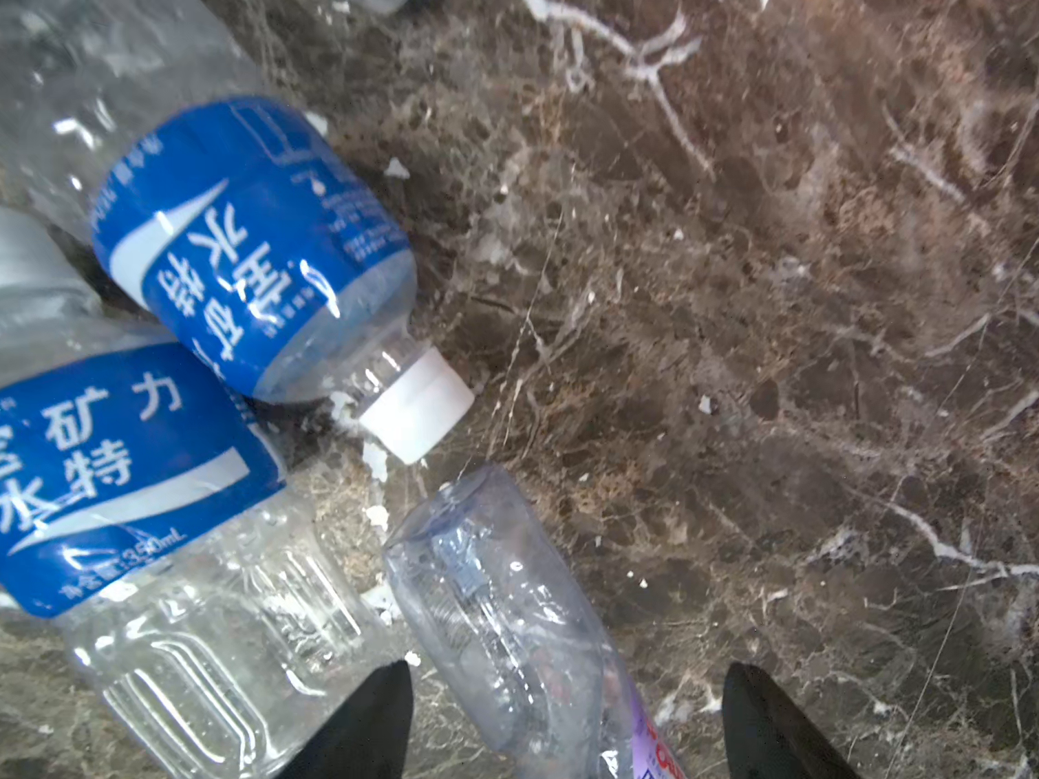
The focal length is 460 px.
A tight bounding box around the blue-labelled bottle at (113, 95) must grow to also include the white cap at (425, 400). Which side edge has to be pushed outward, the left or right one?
Right
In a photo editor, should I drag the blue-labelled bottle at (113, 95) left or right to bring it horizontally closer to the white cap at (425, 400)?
Right
